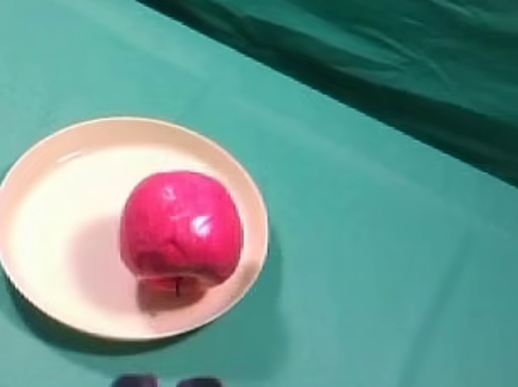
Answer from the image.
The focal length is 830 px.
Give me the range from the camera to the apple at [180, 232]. About 47.6cm
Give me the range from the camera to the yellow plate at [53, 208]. About 56.6cm
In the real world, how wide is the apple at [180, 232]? About 7.3cm
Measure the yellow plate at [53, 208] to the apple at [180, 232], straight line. About 12.4cm
